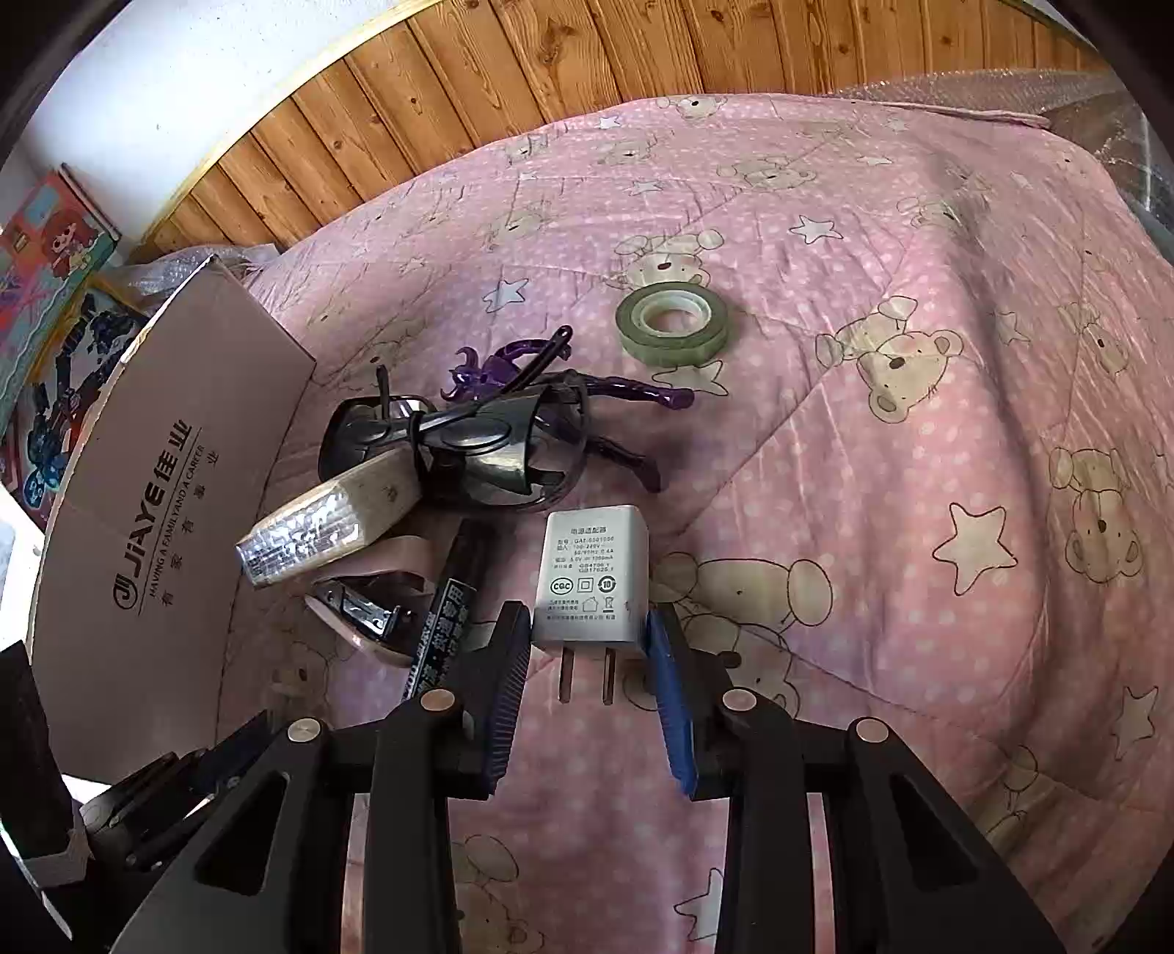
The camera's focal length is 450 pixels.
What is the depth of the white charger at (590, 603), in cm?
11.7
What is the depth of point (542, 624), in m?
0.112
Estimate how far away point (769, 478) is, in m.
0.142
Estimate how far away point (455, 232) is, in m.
0.299
